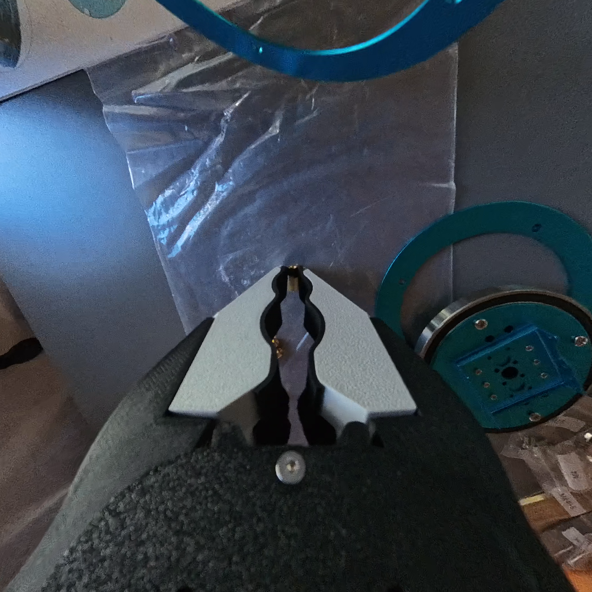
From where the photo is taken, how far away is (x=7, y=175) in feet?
0.508

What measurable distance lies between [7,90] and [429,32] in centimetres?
21.3

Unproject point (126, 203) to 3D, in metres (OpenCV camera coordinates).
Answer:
(-0.104, -0.057, 0.152)

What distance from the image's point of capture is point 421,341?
0.472 ft

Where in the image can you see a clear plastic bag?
(272, 160)

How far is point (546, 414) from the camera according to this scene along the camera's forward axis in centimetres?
14.5

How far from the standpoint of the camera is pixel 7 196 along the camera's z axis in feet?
0.522

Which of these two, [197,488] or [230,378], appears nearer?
[197,488]

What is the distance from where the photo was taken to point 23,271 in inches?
6.93

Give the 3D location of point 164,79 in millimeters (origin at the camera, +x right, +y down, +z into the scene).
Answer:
(-68, -112, 129)

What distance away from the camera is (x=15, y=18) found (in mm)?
127

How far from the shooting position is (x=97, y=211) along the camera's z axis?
6.13 inches

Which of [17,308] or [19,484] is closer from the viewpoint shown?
[17,308]

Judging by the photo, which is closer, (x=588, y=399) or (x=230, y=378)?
(x=230, y=378)

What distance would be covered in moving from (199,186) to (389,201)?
10.8 cm

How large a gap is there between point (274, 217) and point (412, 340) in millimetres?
116

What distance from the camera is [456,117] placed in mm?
121

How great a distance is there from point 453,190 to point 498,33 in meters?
0.064
